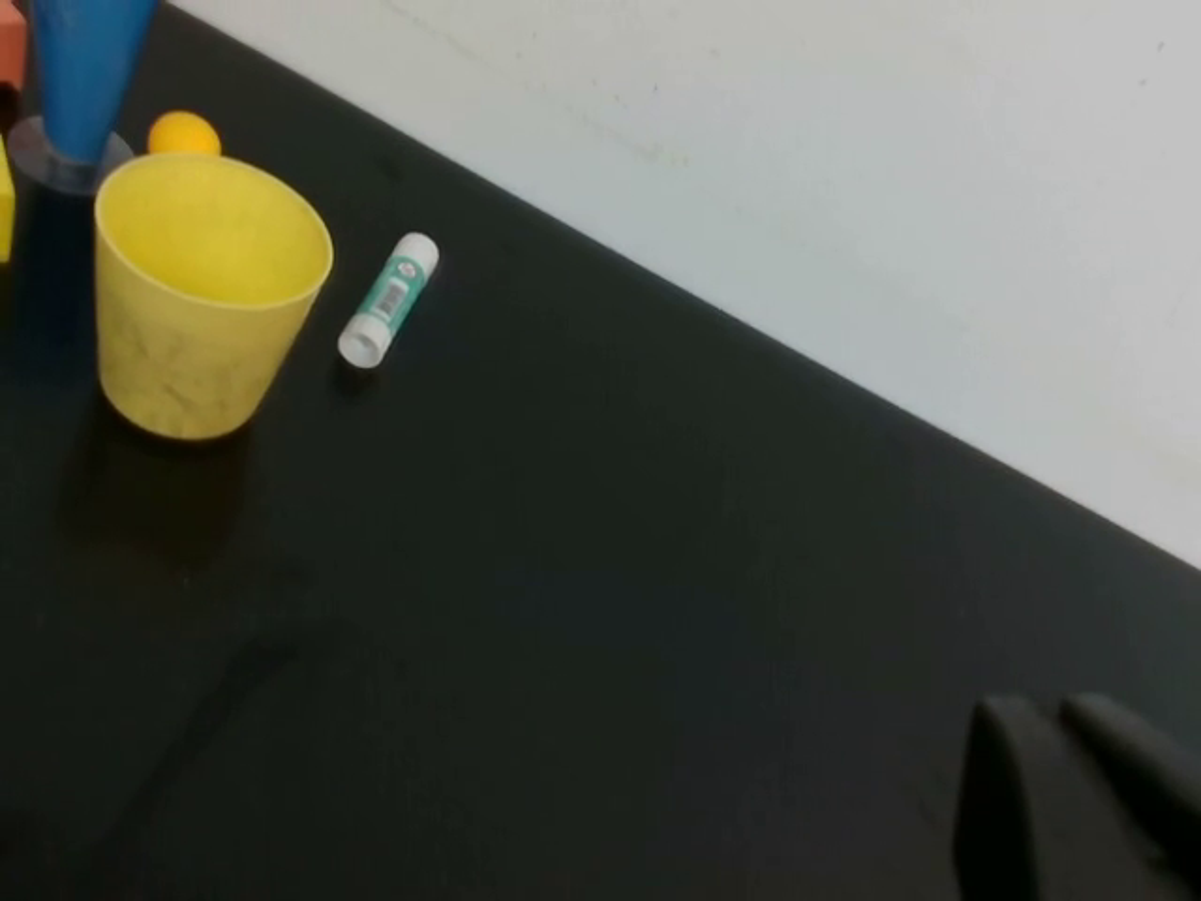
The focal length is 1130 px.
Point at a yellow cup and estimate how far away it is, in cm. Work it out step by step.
Pixel: (214, 258)
Edge pixels: (214, 156), (214, 436)
Span in pixels = 436 - 156 = 280 px
Physical span ~ 10.5 cm
Depth = focal length * physical span / span in pixels = 1130 * 10.5 / 280 = 42.4 cm
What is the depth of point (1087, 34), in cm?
54.2
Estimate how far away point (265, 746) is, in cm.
37.4
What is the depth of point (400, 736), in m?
0.398
